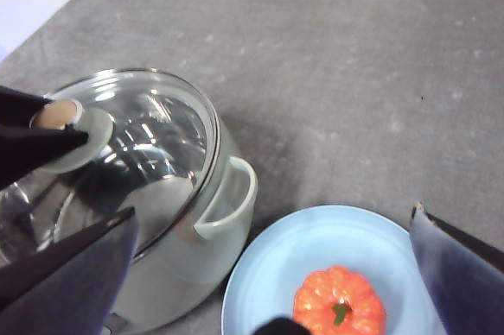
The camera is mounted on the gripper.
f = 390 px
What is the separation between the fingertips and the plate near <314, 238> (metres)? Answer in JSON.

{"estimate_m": 0.280}

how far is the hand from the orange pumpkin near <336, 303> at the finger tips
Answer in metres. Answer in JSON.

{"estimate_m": 0.206}

